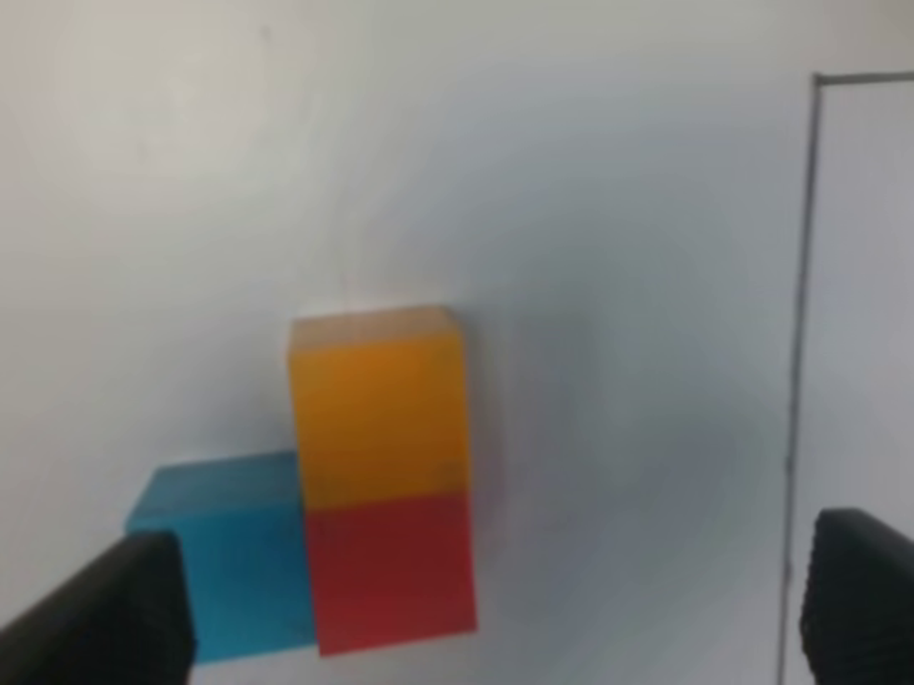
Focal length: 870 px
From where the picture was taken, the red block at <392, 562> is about 20.6 centimeters away.
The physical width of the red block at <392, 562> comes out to 3.8 centimeters.
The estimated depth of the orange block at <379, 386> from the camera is 19.7 centimeters.
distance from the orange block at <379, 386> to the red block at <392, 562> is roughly 4.3 centimeters
